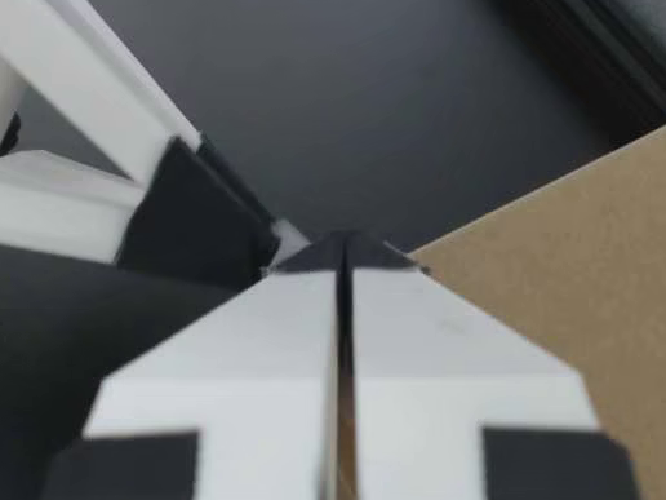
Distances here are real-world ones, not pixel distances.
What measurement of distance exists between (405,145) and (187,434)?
0.28 meters

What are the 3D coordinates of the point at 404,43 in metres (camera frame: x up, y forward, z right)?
(0.089, 0.355, 0.031)

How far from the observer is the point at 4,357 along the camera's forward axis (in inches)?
11.19

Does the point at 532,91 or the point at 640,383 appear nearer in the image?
the point at 640,383

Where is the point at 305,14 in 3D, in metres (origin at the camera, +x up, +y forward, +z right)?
(0.102, 0.359, -0.012)

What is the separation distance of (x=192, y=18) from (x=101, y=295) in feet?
0.43

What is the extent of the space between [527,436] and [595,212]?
0.11 metres

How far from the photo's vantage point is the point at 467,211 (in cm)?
32.0

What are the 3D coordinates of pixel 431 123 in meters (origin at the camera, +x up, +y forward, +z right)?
(0.052, 0.337, 0.040)

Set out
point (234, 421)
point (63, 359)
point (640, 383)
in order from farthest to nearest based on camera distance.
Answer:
1. point (63, 359)
2. point (640, 383)
3. point (234, 421)

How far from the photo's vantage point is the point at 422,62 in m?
0.35

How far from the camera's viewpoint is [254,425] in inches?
2.49

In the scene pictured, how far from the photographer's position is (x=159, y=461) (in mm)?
60

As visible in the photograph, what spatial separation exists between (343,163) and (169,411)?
0.869 ft

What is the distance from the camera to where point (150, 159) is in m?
0.13

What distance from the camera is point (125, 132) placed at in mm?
129

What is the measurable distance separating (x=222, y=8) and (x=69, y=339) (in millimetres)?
159

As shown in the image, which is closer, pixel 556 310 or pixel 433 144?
pixel 556 310

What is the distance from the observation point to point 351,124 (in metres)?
0.33

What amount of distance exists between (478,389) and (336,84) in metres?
0.29

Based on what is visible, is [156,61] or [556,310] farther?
[156,61]

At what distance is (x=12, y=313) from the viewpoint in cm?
29.2

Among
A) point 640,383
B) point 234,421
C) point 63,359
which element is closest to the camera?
point 234,421
